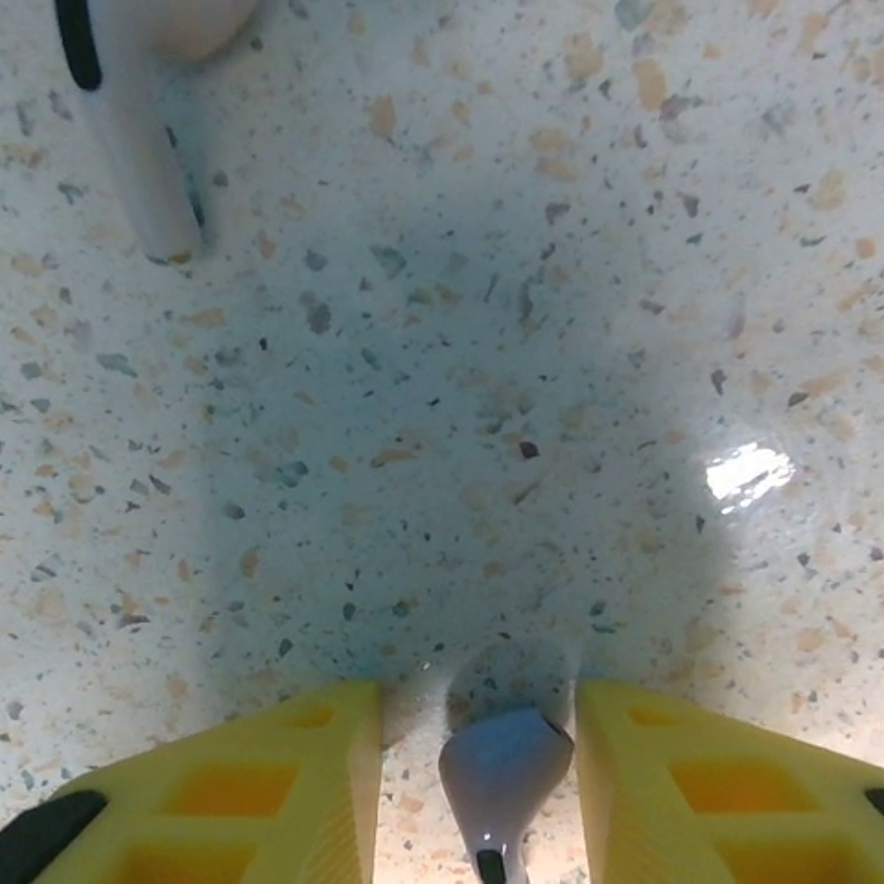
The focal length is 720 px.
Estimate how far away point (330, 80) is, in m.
0.070
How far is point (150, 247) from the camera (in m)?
0.072
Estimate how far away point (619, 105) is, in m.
0.070
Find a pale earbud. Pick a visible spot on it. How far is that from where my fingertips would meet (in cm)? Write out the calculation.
Where the fingertips would meet: at (479, 717), depth ~ 9.3 cm
Pale earbud: at (505, 763), depth ~ 8.6 cm
Forward = object depth - fingertip depth = 8.6 - 9.3 = -0.7 cm
Right of the fingertips ~ 0.3 cm
Down from the fingertips ~ 0.3 cm
Total distance = sqrt(forward**2 + right**2 + down**2) = sqrt((-0.7)**2 + 0.3**2 + 0.3**2) = 0.8 cm
